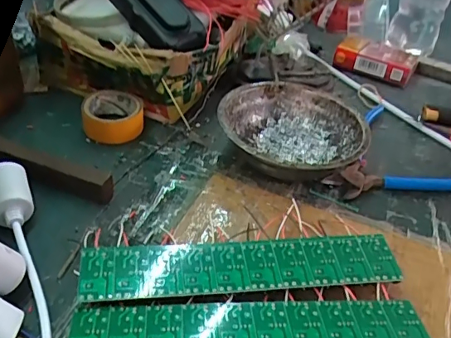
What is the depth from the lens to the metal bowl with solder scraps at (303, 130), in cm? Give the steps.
Opposite edges: (223, 130), (370, 130)
True span across the view ≈ 12.8 cm
Span in the image = 370 - 223 = 147 px
Focal length ≈ 470 px
Depth = focal length × true span / span in the image = 470 × 12.8 / 147 = 40.9 cm
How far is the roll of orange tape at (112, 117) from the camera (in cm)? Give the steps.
Opposite edges: (81, 117), (144, 117)
True span across the view ≈ 5.6 cm
Span in the image = 144 - 81 = 63 px
Depth = focal length × true span / span in the image = 470 × 5.6 / 63 = 41.8 cm
